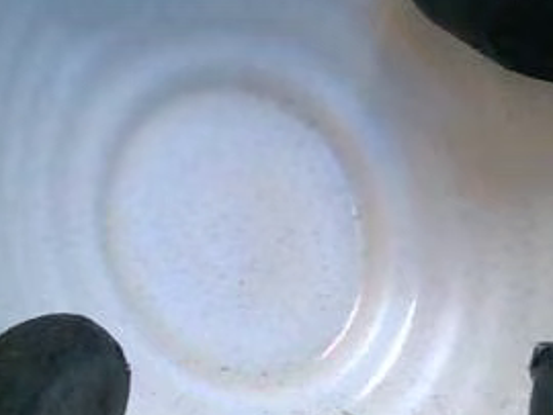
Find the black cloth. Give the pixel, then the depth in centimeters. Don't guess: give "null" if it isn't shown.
null
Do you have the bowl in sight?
Yes.
